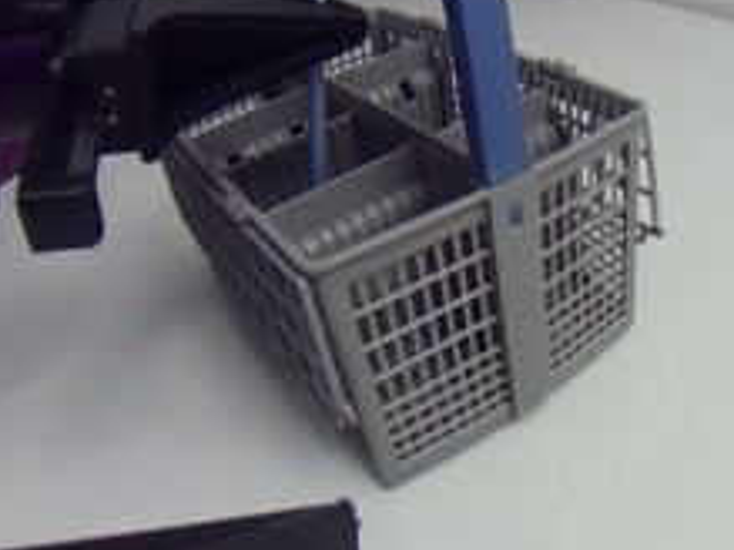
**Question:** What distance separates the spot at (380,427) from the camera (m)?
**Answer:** It's about 0.280m away.

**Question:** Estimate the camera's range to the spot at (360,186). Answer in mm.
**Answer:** It's roughly 295mm from the lens.

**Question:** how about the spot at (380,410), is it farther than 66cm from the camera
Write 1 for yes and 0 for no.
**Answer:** 0

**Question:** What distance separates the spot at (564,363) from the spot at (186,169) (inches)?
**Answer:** Estimated: 7.5in.

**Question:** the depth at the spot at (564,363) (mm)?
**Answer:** I'd say 318mm.

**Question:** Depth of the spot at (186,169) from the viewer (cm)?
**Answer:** I'd say 34.3cm.

